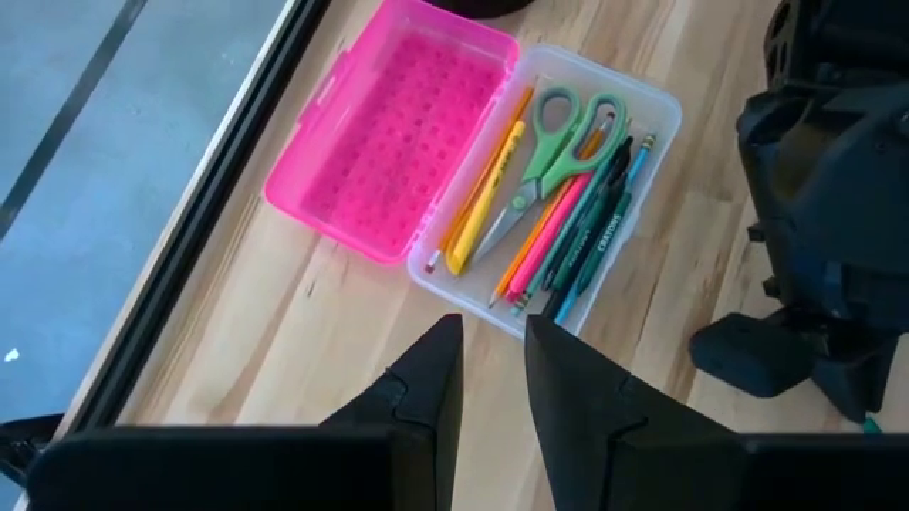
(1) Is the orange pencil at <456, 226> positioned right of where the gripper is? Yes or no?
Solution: No
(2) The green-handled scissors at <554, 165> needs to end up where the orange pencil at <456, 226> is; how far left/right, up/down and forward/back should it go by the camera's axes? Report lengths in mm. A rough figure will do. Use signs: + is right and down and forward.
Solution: [-77, 48, 2]
